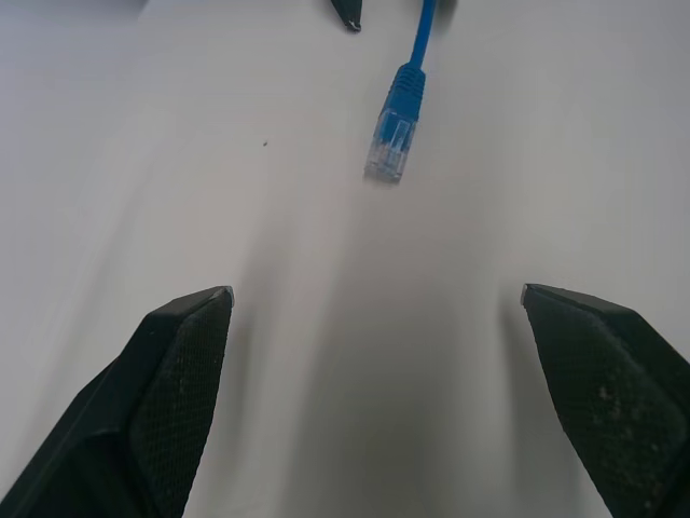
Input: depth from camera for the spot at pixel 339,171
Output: 0.138 metres.
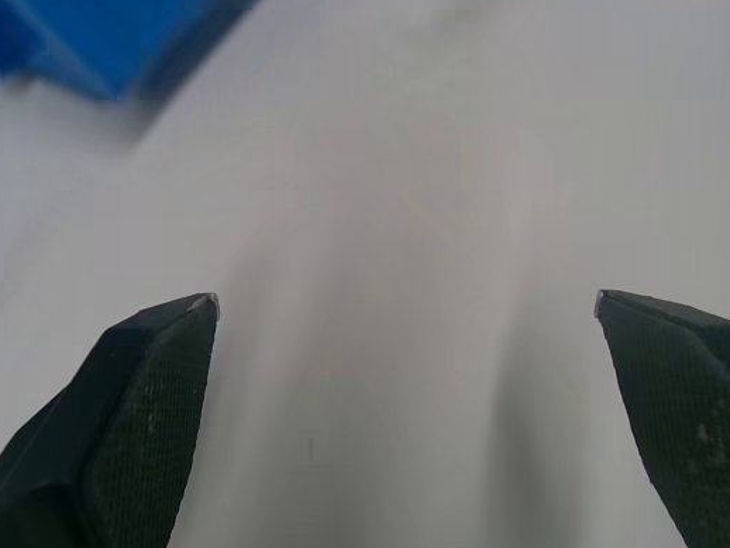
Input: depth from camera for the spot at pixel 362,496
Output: 0.126 metres.
